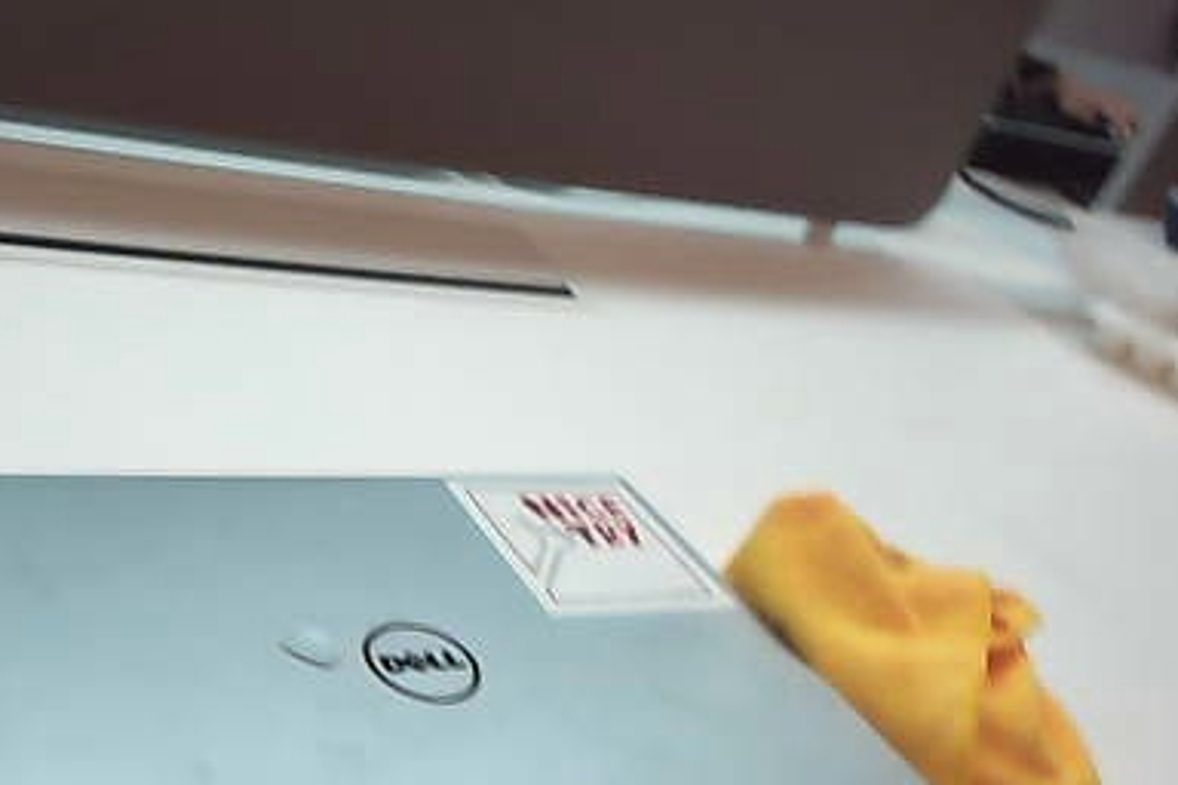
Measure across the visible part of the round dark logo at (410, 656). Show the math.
Physical size ≈ 4.0 cm
Edge pixels: (367, 635), (476, 689)
Apparent size = √((476 - 367)² + (689 - 635)²) = 122 px
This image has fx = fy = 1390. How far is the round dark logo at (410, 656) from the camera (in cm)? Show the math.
Depth = focal length · physical size / apparent size = 1390 · 4.0 / 122 = 45.6 cm
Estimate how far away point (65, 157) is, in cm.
78.5
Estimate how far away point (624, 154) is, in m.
0.95
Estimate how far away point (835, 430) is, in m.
0.78
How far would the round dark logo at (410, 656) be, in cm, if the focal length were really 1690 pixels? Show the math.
Depth = focal length · physical size / apparent size = 1690 · 4.0 / 122 = 55.4 cm
